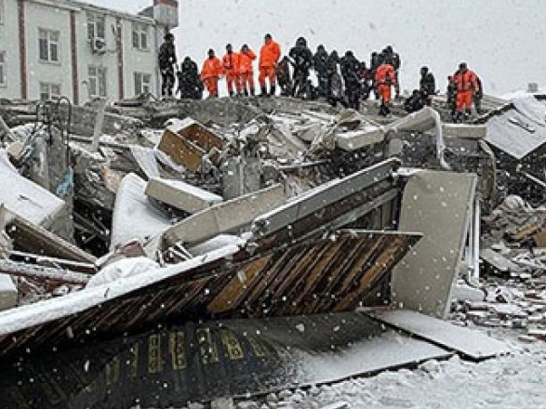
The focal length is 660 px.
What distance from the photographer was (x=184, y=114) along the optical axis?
50.9 ft

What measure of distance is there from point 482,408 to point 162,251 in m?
2.46

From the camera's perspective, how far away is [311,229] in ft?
14.0

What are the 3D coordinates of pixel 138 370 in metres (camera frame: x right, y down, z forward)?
(-0.73, 0.90, 3.51)

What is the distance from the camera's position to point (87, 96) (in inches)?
1120

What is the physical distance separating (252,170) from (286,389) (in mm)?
3735

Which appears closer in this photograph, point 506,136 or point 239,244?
point 239,244

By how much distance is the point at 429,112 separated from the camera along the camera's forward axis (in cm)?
858

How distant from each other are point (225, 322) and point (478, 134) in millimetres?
7177

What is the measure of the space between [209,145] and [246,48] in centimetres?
928

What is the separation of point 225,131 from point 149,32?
21096 millimetres

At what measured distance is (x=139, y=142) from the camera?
10151 millimetres

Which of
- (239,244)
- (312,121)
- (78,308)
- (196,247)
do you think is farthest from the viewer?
(312,121)

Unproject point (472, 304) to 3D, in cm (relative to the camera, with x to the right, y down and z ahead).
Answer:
(186, 96, 677)

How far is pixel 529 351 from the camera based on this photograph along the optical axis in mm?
5285

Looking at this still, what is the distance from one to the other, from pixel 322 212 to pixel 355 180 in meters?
0.50

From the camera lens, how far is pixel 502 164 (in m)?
12.9

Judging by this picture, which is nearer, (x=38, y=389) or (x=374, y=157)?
(x=38, y=389)

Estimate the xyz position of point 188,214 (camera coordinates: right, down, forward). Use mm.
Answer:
(-788, 90, 6119)

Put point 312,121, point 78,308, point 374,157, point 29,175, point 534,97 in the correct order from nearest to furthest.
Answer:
1. point 78,308
2. point 29,175
3. point 374,157
4. point 312,121
5. point 534,97

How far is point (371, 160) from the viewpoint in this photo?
8992mm

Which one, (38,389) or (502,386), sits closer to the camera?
(38,389)

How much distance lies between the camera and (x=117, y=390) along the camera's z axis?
3.36 metres
